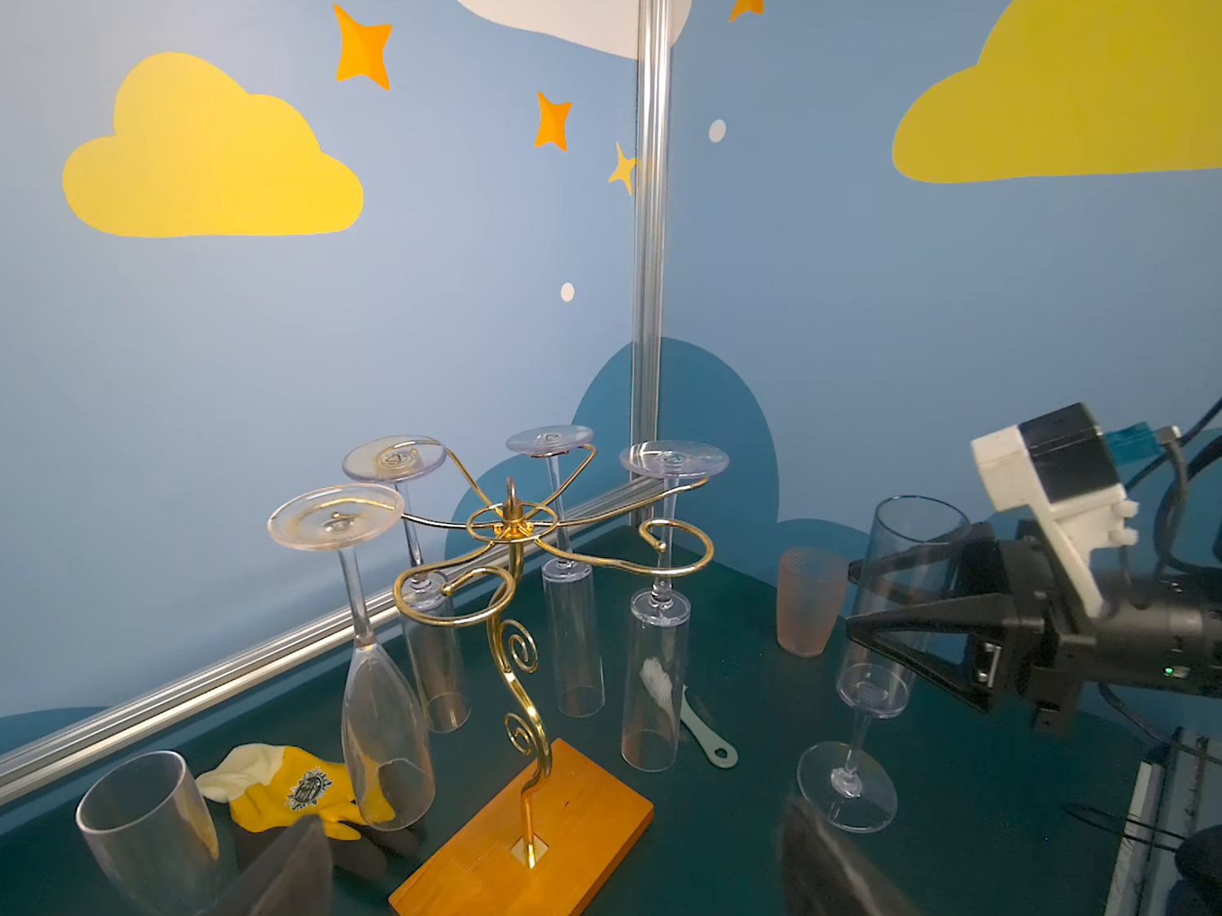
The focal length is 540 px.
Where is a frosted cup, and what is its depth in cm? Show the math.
Position in the image: (812, 576)
Endpoints: (805, 656), (816, 548)
Span in the image = sqrt((816 - 805)**2 + (656 - 548)**2) = 109 px
Physical span ~ 13.1 cm
Distance from the camera = focal length * physical span / span in the image = 540 * 13.1 / 109 = 64.9 cm
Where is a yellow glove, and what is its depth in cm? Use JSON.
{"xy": [276, 785], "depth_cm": 53.4}
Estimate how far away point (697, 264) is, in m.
0.835
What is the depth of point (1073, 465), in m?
0.244
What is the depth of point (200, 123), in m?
0.478
